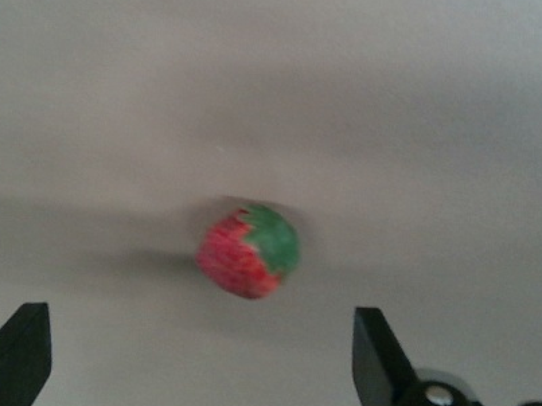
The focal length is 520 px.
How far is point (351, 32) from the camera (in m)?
0.18
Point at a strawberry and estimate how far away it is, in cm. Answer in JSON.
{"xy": [248, 253], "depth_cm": 18.2}
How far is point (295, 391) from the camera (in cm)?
22.2
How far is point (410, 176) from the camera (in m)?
0.20
